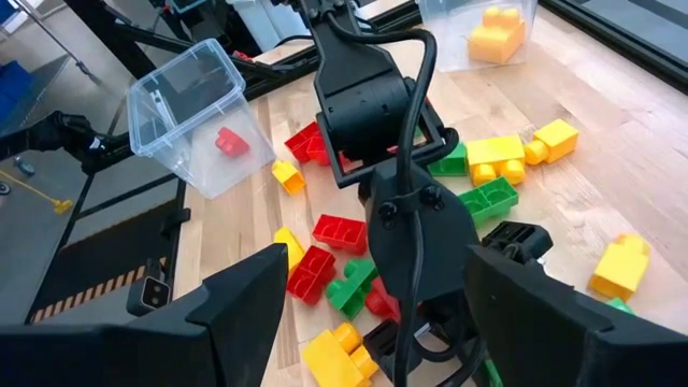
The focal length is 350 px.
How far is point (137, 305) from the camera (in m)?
0.45
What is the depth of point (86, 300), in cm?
184.5
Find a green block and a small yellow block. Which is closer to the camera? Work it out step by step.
Green block: at (490, 199), depth ~ 38.9 cm
Small yellow block: at (617, 275), depth ~ 30.1 cm
Depths: 30.1 < 38.9
Answer: small yellow block
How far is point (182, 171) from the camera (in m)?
0.53
